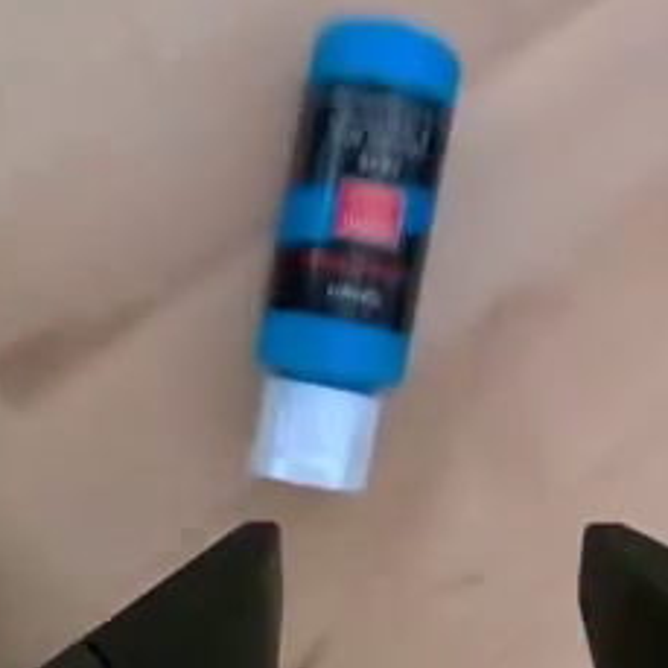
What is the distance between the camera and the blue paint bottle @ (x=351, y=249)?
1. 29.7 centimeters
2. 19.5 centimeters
2
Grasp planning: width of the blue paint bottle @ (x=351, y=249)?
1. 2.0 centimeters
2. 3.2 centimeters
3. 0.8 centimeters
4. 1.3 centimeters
2
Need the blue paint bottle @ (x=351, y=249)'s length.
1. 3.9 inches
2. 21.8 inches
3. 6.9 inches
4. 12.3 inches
1
